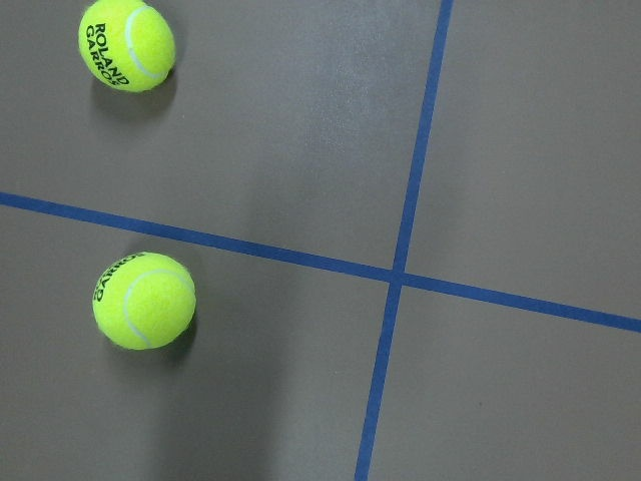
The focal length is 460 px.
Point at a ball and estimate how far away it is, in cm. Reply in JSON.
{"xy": [145, 295], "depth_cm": 30.4}
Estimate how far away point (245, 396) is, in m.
0.36
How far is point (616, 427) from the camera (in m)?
0.36
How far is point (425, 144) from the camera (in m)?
0.39
